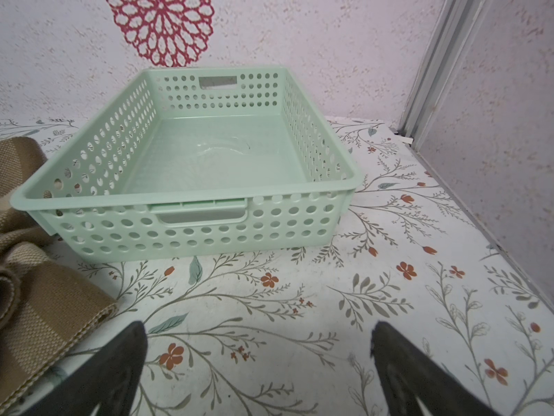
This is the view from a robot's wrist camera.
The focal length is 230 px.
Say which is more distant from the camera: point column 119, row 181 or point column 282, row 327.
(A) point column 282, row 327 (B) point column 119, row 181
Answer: B
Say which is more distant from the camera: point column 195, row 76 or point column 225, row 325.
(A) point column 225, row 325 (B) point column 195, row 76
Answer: B
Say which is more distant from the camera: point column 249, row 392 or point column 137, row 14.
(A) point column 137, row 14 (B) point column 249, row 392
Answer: A
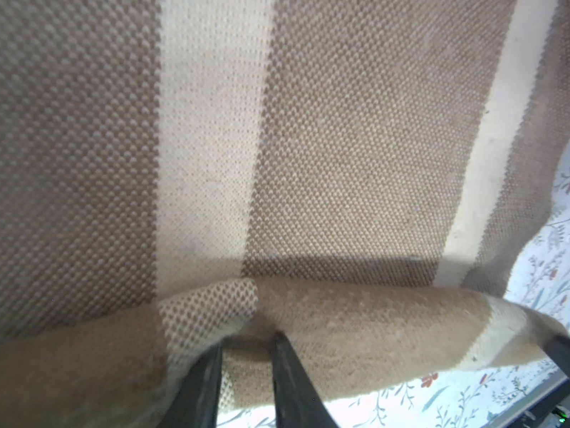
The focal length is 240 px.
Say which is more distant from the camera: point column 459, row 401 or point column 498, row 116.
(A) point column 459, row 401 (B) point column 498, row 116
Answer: A
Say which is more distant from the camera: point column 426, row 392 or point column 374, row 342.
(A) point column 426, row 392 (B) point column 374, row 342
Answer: A
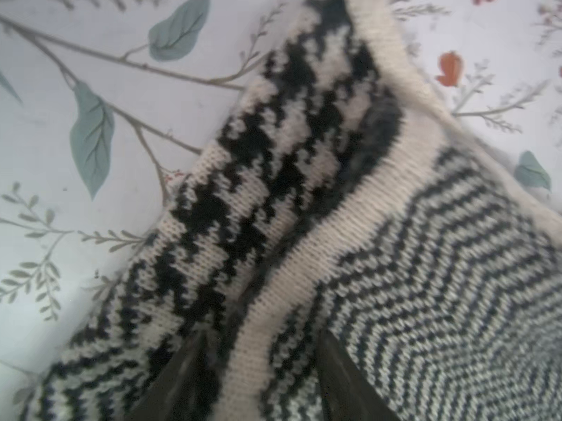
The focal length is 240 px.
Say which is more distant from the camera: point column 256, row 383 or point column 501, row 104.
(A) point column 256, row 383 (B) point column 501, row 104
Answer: B
